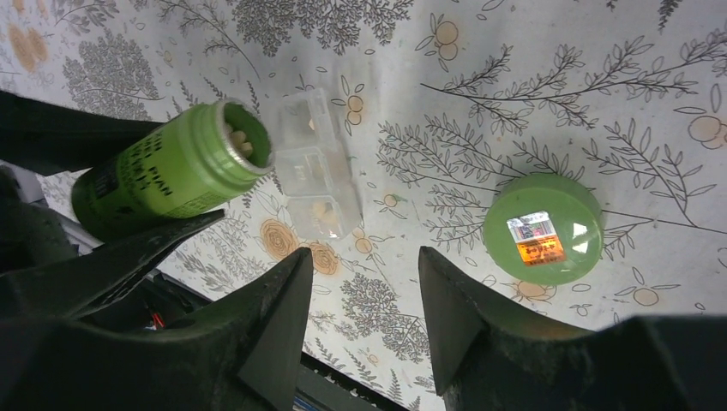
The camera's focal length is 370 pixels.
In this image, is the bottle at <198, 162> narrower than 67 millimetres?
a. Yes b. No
a. Yes
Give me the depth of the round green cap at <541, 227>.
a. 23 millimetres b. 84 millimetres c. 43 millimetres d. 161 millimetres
d. 161 millimetres
